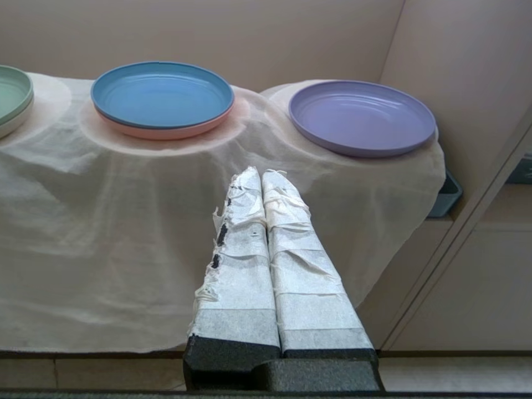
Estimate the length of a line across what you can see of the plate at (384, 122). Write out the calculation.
Actual size ~ 19.6 cm
Endpoints: (288, 111), (437, 128)
Size in pixels = sqrt((437 - 288)**2 + (128 - 111)**2) = 150 px
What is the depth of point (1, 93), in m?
0.506
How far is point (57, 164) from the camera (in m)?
0.433
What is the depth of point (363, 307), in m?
0.614
